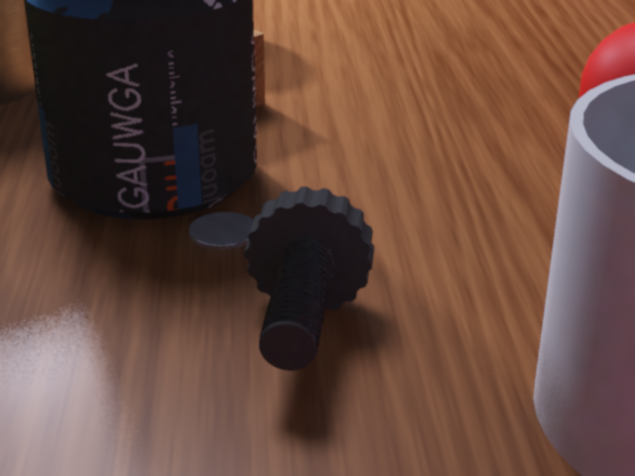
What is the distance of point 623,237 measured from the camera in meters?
0.228

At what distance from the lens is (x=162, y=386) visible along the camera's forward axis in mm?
292

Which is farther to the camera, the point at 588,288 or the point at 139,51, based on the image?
the point at 139,51

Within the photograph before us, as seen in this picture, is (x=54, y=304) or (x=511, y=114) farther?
(x=511, y=114)

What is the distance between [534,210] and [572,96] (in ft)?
0.389

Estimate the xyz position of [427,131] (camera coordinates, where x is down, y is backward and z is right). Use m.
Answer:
(-0.045, -0.447, 0.046)

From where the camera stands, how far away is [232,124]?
0.372 m

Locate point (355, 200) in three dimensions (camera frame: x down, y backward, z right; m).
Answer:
(-0.014, -0.391, 0.014)

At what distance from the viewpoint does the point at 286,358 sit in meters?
0.277

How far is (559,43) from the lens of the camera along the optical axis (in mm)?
549

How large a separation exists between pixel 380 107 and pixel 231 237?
5.34 inches

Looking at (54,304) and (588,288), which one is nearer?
(588,288)

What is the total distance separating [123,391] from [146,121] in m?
0.102

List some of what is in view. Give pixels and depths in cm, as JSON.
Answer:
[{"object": "coin", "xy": [220, 230], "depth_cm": 36.6}]

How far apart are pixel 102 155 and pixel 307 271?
10.2 centimetres

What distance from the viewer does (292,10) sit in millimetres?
595

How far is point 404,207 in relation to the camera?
386 mm

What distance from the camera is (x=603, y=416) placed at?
24.9 cm
